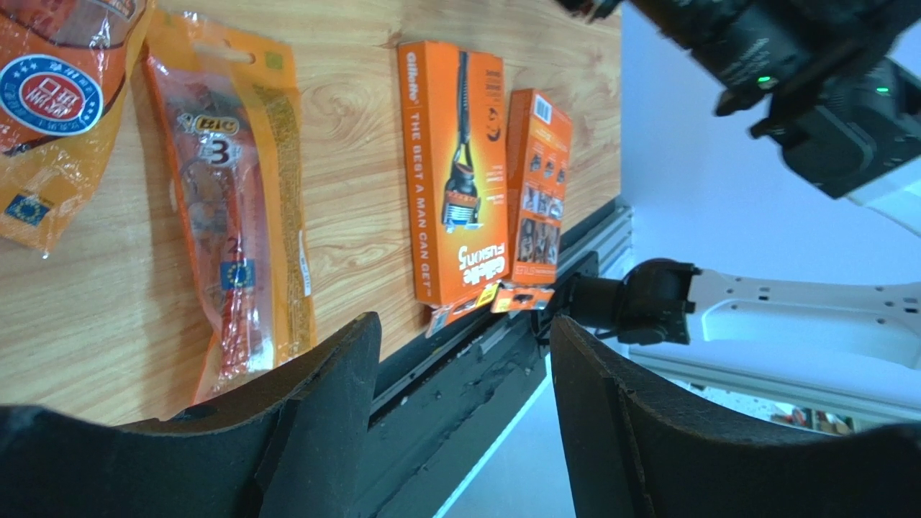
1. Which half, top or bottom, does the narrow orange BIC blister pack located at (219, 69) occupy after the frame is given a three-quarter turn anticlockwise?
Top
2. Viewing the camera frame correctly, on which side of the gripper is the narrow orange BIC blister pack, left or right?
Left
